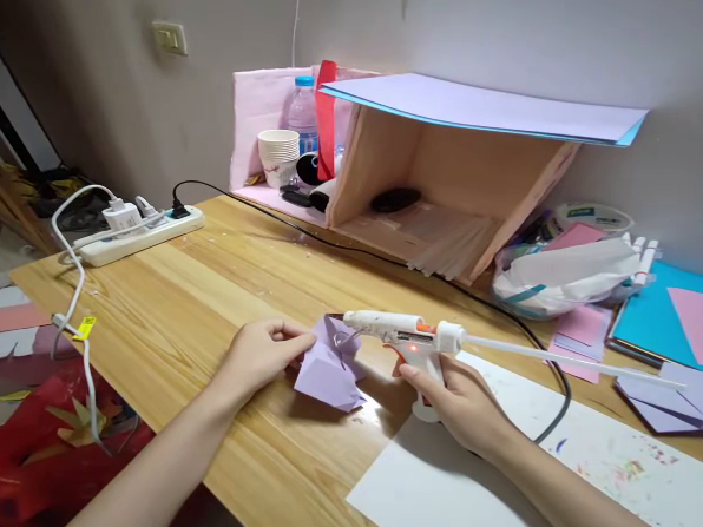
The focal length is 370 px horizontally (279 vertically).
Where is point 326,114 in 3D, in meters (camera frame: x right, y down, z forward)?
(-0.044, -0.317, 0.588)

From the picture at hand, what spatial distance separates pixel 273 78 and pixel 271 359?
53.8 cm

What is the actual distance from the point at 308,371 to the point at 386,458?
109mm

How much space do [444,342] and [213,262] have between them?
33.3 centimetres

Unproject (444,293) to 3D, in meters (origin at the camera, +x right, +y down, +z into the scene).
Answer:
(0.113, 0.051, 0.496)

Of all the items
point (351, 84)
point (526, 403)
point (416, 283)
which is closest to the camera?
point (526, 403)

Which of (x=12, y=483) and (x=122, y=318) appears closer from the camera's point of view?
(x=122, y=318)

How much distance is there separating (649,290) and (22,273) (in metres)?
0.787

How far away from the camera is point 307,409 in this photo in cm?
33.3

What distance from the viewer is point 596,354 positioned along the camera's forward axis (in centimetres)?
43.7

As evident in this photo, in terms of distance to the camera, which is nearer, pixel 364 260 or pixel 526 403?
pixel 526 403

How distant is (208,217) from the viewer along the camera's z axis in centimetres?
58.4

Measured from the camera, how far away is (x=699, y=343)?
0.766 m

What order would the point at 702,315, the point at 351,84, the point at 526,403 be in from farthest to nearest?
the point at 702,315 > the point at 351,84 > the point at 526,403

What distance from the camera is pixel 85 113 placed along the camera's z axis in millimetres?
1275

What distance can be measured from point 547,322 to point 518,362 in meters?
0.098

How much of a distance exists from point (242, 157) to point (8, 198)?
1.045 metres

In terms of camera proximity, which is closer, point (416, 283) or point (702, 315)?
point (416, 283)

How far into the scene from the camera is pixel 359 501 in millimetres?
286

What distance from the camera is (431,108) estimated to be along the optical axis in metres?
0.382

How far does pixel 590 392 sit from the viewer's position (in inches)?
15.69

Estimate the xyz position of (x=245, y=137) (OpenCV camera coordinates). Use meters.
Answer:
(-0.176, -0.275, 0.583)

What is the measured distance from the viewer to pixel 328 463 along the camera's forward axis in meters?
0.306
